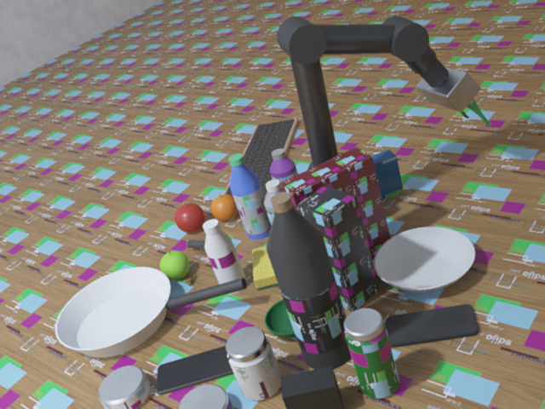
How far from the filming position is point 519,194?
4.290 feet

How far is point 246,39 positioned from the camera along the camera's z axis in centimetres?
272.9

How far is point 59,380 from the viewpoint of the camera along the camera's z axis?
3.984 feet

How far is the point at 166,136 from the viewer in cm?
207.3

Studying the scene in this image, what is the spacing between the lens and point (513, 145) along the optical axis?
147.0 cm

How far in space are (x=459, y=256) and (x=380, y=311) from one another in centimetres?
18.3

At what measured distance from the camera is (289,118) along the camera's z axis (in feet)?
6.323

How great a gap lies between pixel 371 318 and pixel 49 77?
2597 millimetres

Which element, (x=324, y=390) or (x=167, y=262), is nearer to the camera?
(x=324, y=390)

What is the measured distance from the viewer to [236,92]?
88.03 inches

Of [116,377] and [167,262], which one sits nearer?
[116,377]

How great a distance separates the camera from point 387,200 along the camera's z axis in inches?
55.93

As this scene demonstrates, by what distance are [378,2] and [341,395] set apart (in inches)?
80.40

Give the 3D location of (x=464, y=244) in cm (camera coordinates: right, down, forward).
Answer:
(35.0, 7.2, 118.1)

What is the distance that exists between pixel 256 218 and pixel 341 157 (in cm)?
28.7

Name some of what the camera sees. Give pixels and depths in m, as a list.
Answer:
- bottle [307, 285]: 0.961 m
- phone [192, 371]: 1.125 m

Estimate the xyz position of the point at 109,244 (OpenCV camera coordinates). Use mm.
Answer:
(-401, 97, 1594)

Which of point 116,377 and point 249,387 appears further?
point 116,377
